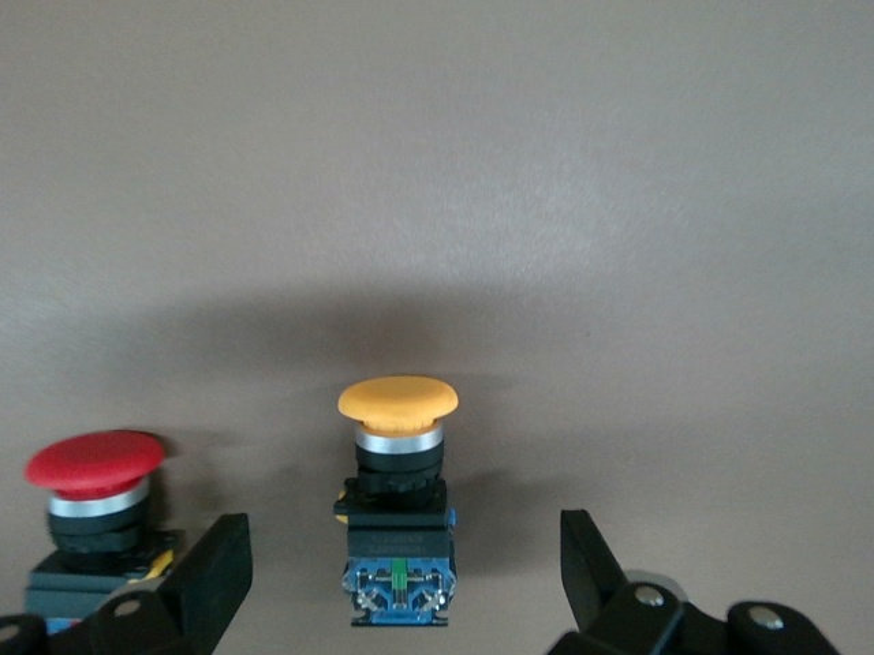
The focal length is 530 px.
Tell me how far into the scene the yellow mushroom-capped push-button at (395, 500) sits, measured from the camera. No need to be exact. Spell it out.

Eighteen centimetres.

